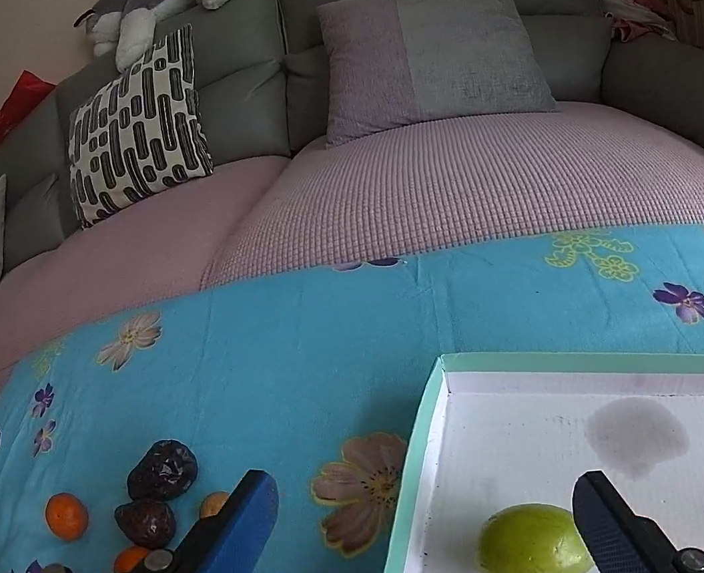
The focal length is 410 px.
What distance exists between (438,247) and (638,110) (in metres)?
0.59

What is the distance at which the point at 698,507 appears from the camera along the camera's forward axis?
12.2 cm

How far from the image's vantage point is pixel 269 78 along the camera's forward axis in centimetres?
89.0

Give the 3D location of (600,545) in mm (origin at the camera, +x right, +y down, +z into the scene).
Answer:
(60, 62, 71)

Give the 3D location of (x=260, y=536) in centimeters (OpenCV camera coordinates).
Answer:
(-2.7, 6.4, 9.2)

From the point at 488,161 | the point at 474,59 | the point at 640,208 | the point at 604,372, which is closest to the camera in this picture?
the point at 604,372

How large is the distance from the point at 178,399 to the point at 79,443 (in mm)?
118

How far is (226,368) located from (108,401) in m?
0.13

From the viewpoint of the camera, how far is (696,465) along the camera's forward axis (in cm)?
13.9

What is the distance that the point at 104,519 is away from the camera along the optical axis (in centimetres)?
22.1

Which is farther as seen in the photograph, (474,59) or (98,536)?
(474,59)

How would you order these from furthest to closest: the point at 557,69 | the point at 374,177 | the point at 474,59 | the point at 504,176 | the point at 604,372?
the point at 557,69
the point at 474,59
the point at 374,177
the point at 504,176
the point at 604,372

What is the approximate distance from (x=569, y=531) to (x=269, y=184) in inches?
30.75

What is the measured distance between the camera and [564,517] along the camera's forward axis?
12.4 cm

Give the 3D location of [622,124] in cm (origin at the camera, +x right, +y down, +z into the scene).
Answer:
(42.3, -29.5, 53.4)

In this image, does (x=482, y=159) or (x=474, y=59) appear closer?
(x=482, y=159)

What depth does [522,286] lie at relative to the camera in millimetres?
287

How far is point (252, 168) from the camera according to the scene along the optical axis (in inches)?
33.11

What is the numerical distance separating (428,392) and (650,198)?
0.36 meters

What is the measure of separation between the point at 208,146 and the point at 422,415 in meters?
0.88

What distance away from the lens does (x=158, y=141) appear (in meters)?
0.78

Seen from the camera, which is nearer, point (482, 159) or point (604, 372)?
point (604, 372)

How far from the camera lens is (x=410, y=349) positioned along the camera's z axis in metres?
0.27
